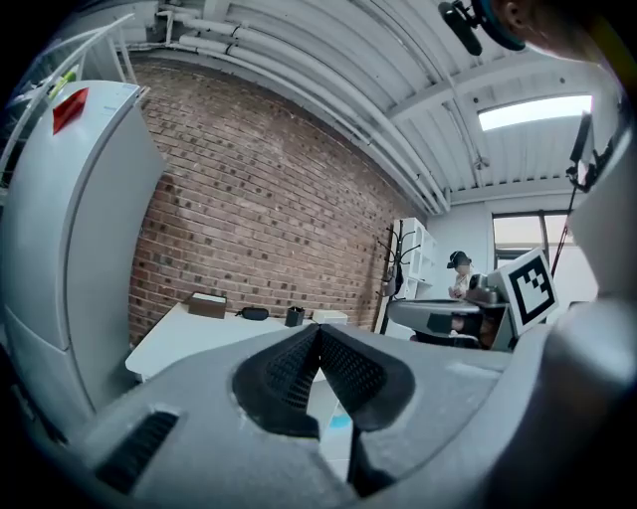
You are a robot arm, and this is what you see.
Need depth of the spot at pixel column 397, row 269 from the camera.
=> About 1.244m from the camera.
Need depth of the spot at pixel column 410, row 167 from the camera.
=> About 1.643m from the camera.
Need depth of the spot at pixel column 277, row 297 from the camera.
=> About 1.007m from the camera.
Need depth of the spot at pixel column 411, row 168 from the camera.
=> About 1.666m from the camera.
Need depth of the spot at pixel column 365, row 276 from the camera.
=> About 1.514m from the camera.
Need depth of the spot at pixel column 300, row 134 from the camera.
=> About 1.070m from the camera.
